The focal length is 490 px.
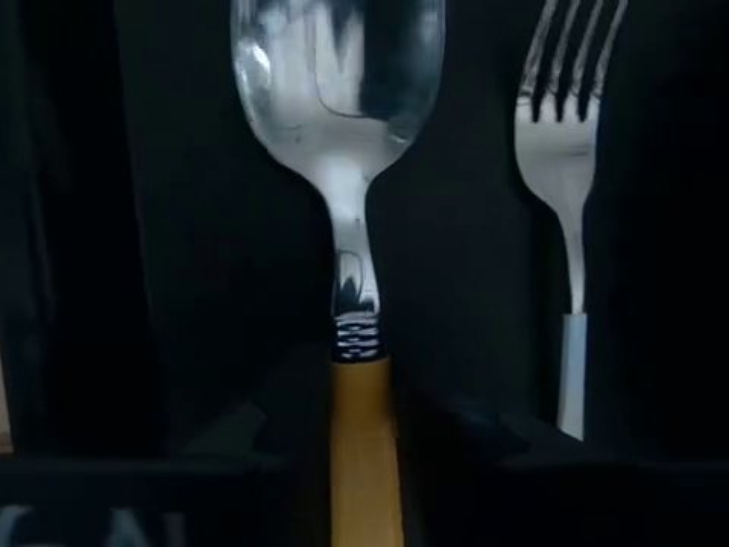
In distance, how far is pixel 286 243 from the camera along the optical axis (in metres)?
0.107

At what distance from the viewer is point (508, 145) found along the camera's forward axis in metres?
0.116

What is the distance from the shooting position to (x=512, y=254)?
0.388ft

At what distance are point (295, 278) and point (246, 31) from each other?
0.050 m

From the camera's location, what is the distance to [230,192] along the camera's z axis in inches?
4.02

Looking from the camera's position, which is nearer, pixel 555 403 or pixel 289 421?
pixel 289 421

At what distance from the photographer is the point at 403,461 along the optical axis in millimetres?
96

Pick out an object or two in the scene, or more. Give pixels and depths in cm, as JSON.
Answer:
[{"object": "fork", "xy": [567, 183], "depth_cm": 11.7}, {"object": "spoon", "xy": [339, 91], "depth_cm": 9.8}]

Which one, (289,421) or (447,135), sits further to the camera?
(447,135)

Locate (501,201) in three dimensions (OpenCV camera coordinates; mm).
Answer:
(32, -17, 118)

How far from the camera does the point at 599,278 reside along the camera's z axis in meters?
0.125

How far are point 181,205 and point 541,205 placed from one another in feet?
0.267

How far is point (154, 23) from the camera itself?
95 millimetres

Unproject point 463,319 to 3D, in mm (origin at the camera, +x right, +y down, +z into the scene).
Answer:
(23, 11, 116)

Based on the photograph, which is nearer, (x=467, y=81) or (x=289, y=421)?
(x=289, y=421)

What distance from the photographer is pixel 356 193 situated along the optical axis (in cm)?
10.0

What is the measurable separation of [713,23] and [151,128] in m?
0.135

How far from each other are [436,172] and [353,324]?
3.9 cm
